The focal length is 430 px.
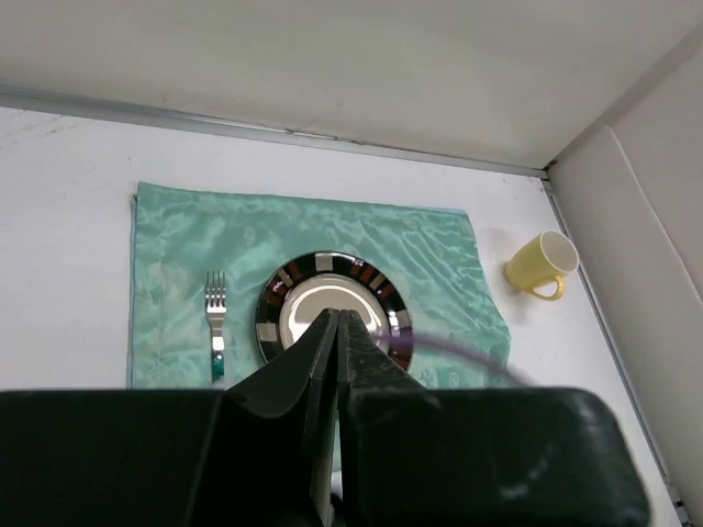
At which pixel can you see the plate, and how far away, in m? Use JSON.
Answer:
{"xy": [375, 283], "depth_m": 0.633}

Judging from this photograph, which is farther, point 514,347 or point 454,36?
point 514,347

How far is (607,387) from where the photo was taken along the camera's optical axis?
0.755 meters

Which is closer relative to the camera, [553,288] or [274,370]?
[274,370]

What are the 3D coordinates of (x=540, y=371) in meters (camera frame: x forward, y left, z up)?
(0.706, -0.308, -0.168)

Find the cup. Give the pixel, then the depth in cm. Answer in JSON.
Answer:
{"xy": [540, 265], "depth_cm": 69.7}

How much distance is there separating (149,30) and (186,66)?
6.3cm

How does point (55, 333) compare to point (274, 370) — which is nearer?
point (274, 370)

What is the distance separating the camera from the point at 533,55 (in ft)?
2.243

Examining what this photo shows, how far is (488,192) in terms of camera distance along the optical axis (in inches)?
33.60

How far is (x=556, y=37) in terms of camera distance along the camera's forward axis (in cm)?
66.0

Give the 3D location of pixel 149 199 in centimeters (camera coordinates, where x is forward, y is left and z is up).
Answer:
(56.6, 27.1, 9.3)

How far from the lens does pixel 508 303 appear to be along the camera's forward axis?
0.743 metres

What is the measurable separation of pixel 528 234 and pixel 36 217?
798mm

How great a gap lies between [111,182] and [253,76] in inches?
9.73

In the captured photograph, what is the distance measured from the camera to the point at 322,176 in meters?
0.704

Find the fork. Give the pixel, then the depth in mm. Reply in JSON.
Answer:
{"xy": [215, 331], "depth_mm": 528}

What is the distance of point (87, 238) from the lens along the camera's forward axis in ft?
1.700

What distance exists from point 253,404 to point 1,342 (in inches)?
20.16

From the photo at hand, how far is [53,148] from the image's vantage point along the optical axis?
0.549m
